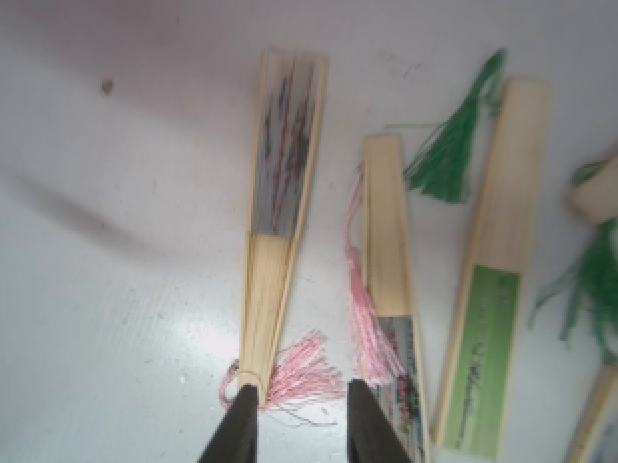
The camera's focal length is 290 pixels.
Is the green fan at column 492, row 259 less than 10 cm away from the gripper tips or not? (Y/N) N
